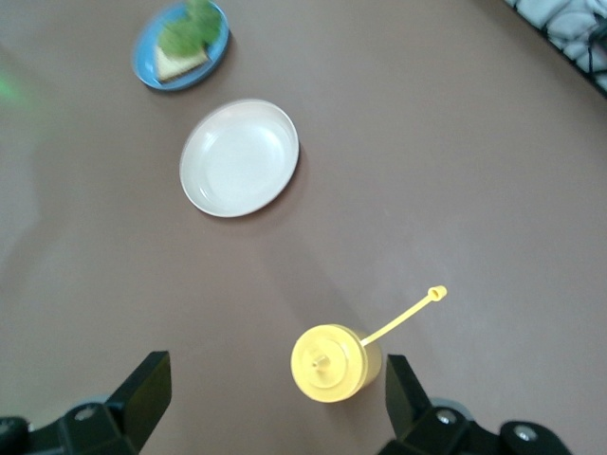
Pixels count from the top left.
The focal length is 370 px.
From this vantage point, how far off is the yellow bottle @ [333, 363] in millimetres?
about 291 mm
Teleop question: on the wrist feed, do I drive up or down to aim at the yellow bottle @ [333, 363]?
down
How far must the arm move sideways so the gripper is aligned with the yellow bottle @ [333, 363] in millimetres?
right: 34 mm
